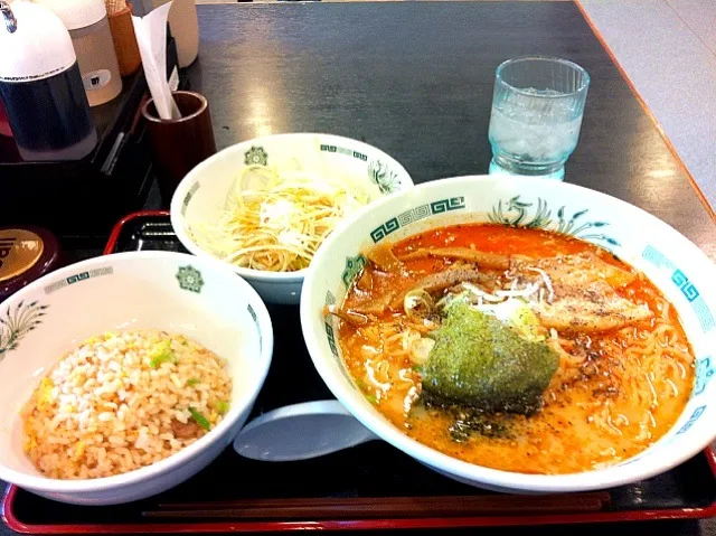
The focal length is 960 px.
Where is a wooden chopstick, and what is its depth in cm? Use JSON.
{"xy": [384, 506], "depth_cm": 45.1}
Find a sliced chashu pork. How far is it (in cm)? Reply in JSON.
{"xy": [585, 294], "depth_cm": 50.2}
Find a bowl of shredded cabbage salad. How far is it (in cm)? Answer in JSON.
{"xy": [279, 203], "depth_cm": 61.7}
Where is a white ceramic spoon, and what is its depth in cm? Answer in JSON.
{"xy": [301, 432], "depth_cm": 46.0}
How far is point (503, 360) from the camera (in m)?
0.439
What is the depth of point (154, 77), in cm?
59.5
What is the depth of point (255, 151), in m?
0.627
